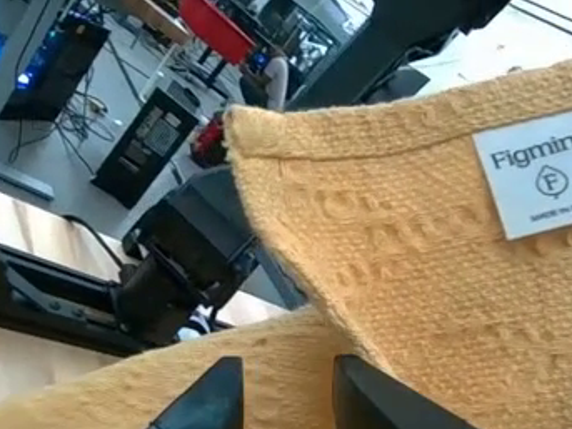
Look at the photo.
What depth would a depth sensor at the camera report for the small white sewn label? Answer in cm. approx. 13.0 cm
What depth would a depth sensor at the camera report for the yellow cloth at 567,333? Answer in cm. approx. 12.6 cm
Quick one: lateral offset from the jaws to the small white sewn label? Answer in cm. 6.9 cm right
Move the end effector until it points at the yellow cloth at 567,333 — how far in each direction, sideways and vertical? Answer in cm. 6.9 cm right; 0.2 cm up
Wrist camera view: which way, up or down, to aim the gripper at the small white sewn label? up
